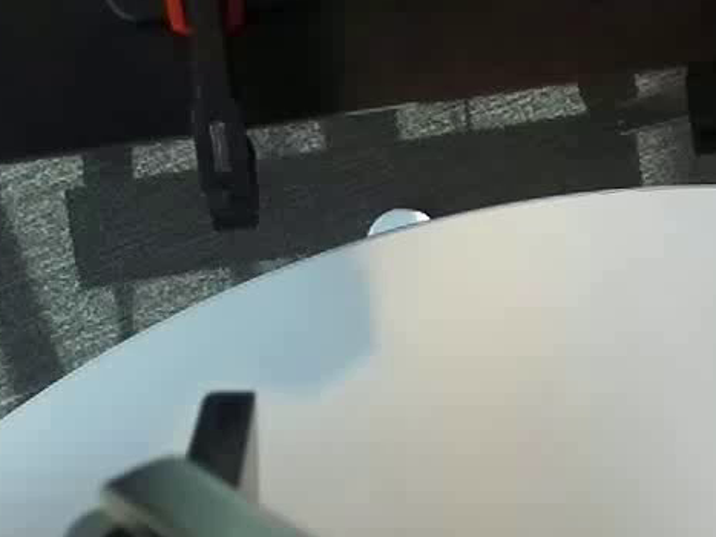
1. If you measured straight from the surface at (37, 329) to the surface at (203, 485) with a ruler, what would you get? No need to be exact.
The straight-line distance between the surface at (37, 329) and the surface at (203, 485) is 112cm.
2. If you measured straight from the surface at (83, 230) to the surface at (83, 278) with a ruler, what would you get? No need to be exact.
The straight-line distance between the surface at (83, 230) and the surface at (83, 278) is 5cm.
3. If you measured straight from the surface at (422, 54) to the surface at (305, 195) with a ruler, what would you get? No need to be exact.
The straight-line distance between the surface at (422, 54) and the surface at (305, 195) is 73cm.
